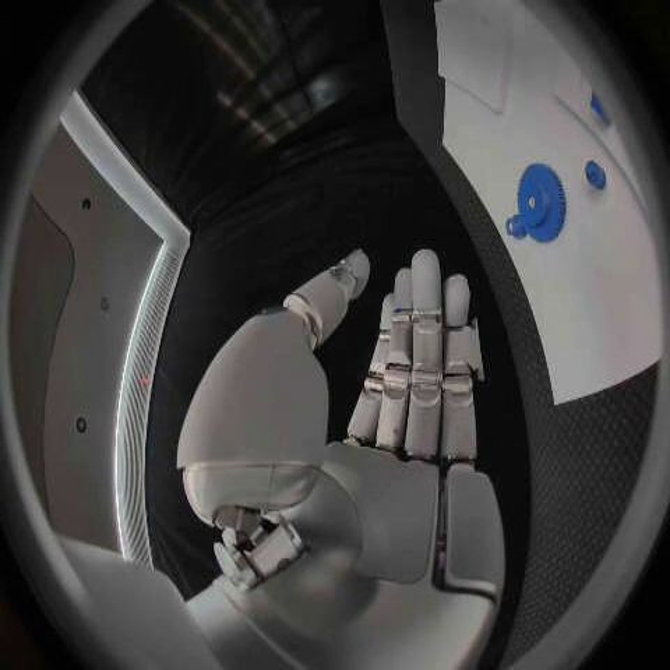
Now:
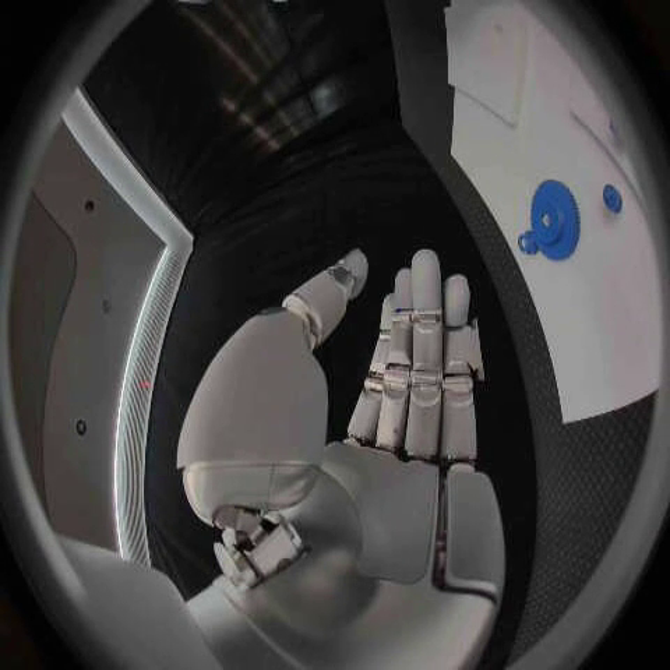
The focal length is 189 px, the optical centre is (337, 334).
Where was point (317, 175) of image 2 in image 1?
[313, 168]
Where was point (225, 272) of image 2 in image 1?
[222, 267]
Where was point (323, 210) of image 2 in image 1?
[319, 203]
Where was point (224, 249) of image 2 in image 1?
[221, 244]
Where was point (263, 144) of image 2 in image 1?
[260, 138]
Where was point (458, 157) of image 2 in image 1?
[449, 146]
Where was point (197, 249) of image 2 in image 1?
[194, 244]
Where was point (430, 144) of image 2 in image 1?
[423, 135]
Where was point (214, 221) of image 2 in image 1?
[211, 217]
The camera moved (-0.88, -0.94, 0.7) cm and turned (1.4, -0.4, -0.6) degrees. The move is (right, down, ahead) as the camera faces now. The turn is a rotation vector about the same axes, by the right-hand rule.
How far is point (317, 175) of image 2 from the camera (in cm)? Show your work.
Same point in image 1: (313, 168)
Lens distortion: too large to triangulate
Estimated depth ≈ 108.0 cm
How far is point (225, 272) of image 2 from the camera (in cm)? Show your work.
Same point in image 1: (222, 267)
Lens distortion: too large to triangulate
Estimated depth ≈ 106.8 cm
